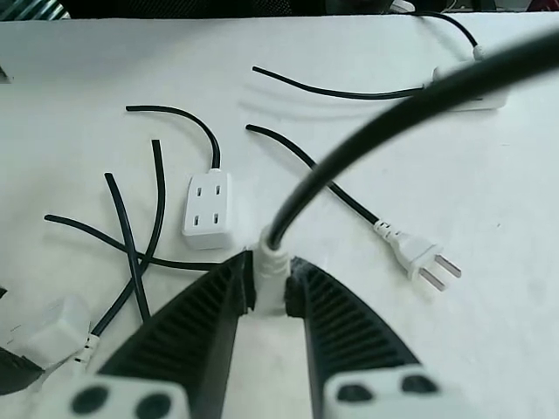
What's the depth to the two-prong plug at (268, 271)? 4.8 inches
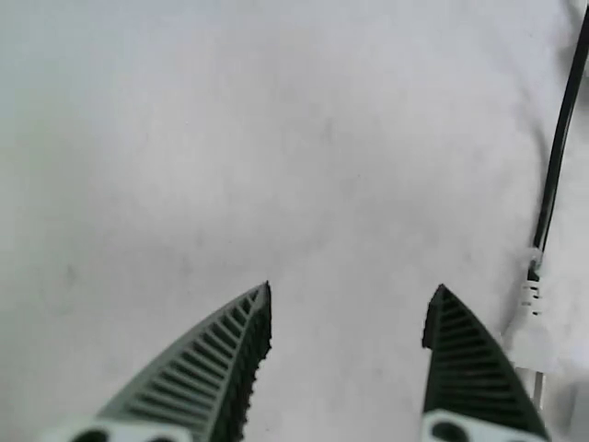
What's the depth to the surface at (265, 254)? 8.0 inches
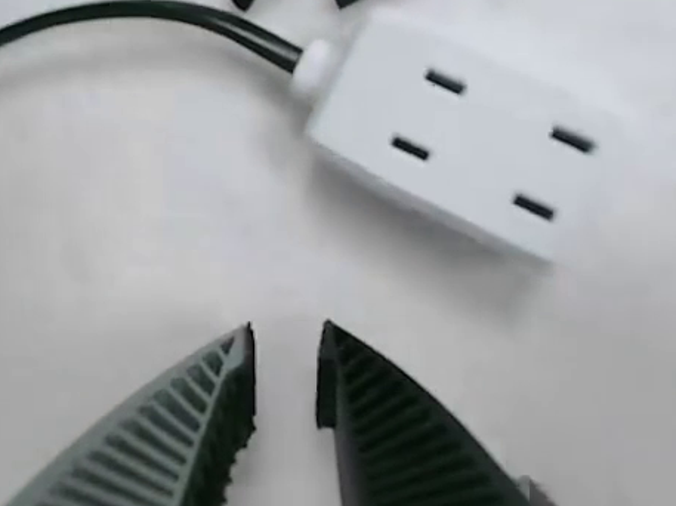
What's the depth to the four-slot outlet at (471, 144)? 4.4 inches
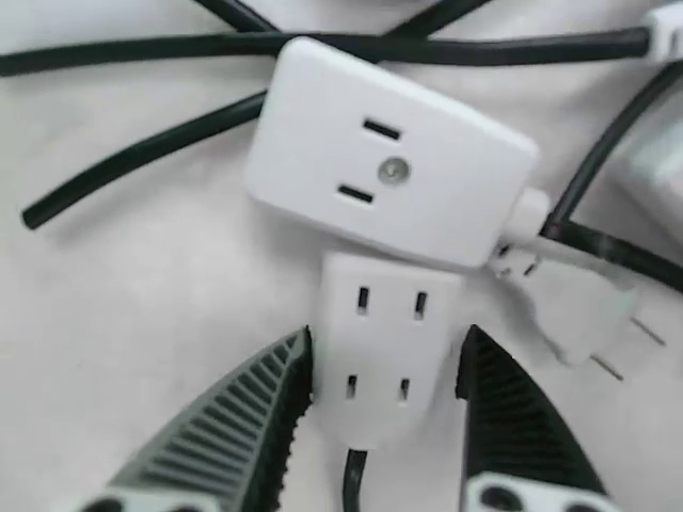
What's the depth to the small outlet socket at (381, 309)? 4.0 inches
